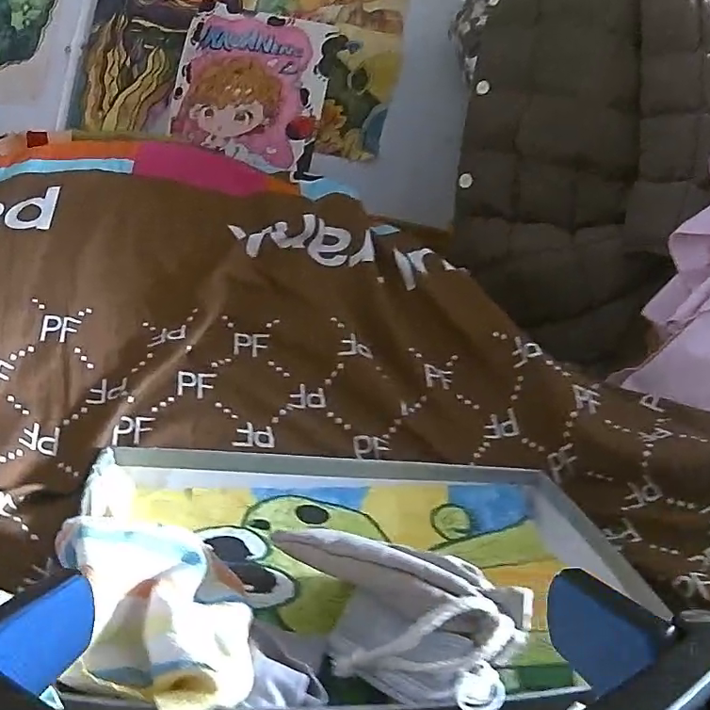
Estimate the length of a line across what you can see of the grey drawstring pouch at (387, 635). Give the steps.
Physical size ≈ 7.5 cm
Opposite edges: (375, 690), (407, 547)
Size in the image = √((407 − 375)² + (690 − 547)²) = 147 px
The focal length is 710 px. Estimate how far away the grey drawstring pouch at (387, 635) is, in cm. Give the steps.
Depth = focal length × physical size ÷ size in the image = 710 × 7.5 ÷ 147 = 36.2 cm
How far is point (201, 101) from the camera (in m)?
1.06
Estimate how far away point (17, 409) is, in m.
0.50
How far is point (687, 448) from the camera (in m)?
0.52
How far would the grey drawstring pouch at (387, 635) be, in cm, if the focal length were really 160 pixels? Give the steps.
Depth = focal length × physical size ÷ size in the image = 160 × 7.5 ÷ 147 = 8.2 cm
